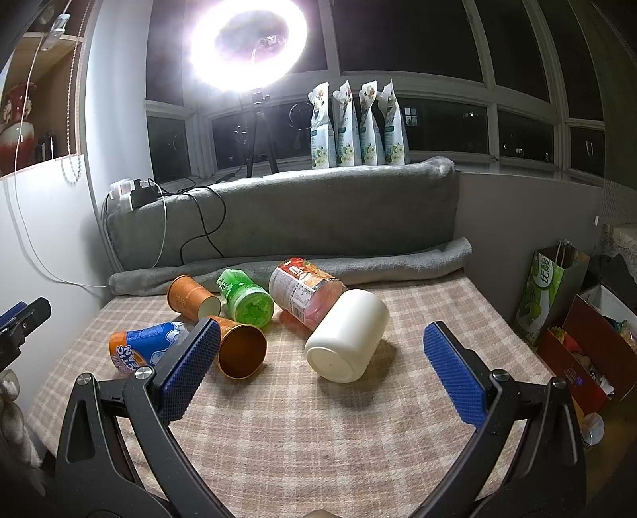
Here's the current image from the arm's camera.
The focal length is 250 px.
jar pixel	(305, 293)
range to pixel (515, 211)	43.1 centimeters.
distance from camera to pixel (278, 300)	34.9 centimeters.
